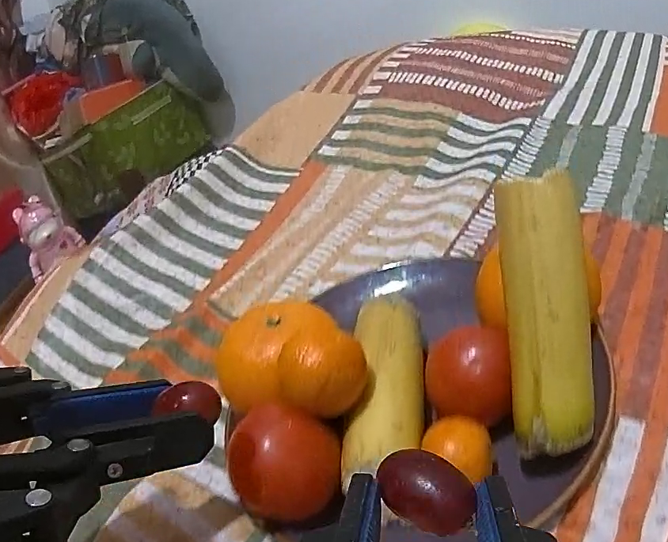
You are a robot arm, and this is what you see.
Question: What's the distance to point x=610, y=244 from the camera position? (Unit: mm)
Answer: 288 mm from the camera.

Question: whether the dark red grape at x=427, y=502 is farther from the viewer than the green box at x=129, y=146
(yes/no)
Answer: no

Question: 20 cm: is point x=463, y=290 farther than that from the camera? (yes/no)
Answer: yes

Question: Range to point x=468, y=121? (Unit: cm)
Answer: About 45 cm from the camera.

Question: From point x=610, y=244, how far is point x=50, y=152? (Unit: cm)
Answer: approx 168 cm

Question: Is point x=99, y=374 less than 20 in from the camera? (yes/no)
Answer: yes

